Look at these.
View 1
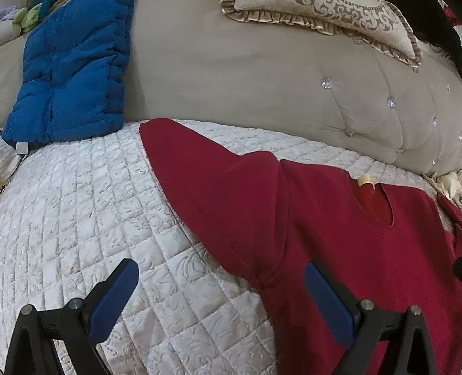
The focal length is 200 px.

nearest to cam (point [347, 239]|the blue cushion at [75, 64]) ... Point [347, 239].
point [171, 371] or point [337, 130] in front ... Point [171, 371].
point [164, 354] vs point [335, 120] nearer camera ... Point [164, 354].
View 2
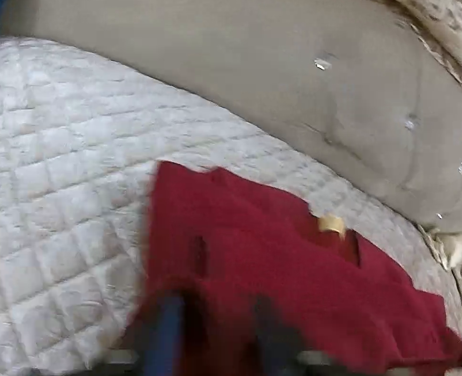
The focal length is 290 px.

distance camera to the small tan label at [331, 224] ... 30.3 cm.
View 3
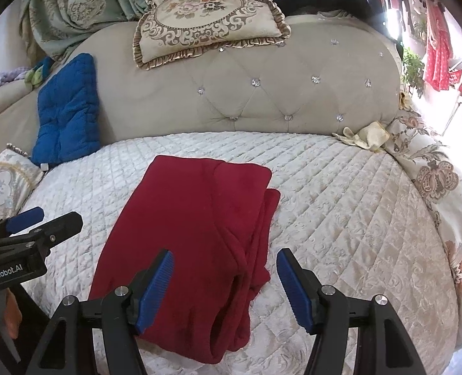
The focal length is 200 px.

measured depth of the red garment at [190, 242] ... 18.1 cm.
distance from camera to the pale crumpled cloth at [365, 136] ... 44.4 cm.
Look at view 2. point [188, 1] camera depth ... 31.3 cm.
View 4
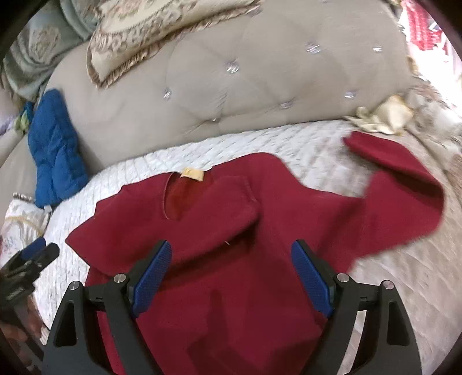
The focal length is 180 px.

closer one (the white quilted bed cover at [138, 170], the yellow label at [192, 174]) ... The yellow label.
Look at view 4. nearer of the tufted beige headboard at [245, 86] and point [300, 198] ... Point [300, 198].
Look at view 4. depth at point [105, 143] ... 47.3 cm.
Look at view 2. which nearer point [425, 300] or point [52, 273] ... Point [52, 273].
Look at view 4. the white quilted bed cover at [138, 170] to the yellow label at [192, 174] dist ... 20.3 cm.
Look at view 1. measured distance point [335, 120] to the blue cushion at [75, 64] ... 60.2 cm.
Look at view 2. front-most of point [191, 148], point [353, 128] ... Point [191, 148].
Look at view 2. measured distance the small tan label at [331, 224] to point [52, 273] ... 27.0 cm.
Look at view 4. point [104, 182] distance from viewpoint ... 43.2 cm.
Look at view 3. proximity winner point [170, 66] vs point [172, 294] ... Point [172, 294].
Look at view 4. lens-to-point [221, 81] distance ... 29.7 cm.
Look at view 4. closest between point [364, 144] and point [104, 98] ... Point [364, 144].
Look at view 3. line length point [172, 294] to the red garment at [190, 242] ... 5.5 cm.
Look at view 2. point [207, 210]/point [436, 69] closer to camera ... Point [207, 210].
